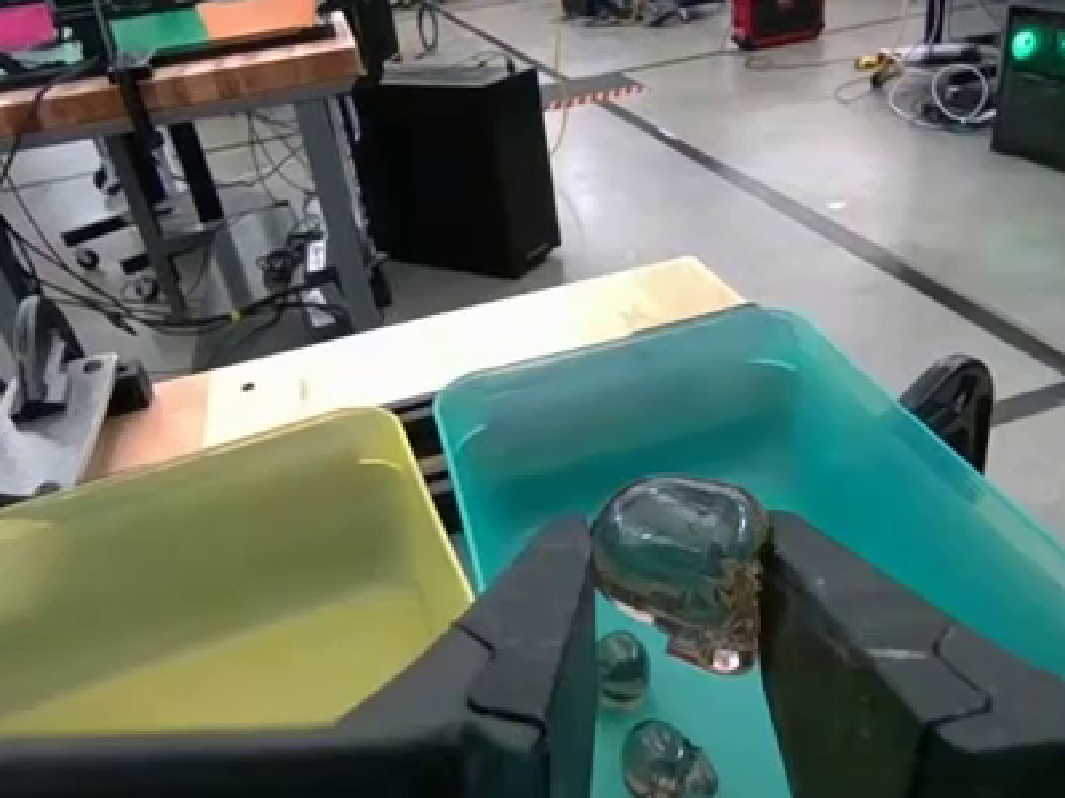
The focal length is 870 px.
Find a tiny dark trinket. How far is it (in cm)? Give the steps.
Location: (625, 665)
Endpoints: (621, 631), (621, 708)
Size in the image = 708 - 631 = 77 px
True size ~ 2.1 cm
Depth = focal length * true size / size in the image = 870 * 2.1 / 77 = 23.7 cm
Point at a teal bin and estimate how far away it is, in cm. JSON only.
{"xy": [727, 399], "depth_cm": 32.0}
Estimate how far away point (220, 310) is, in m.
2.27
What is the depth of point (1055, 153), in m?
2.83
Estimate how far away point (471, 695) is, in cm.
6.4
